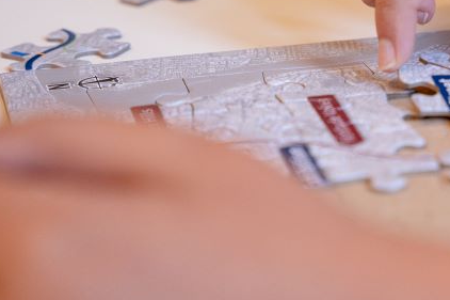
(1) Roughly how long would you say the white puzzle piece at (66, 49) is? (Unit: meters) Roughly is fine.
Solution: Around 0.04 meters.
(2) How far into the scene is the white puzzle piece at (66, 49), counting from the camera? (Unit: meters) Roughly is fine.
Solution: Around 0.54 meters.
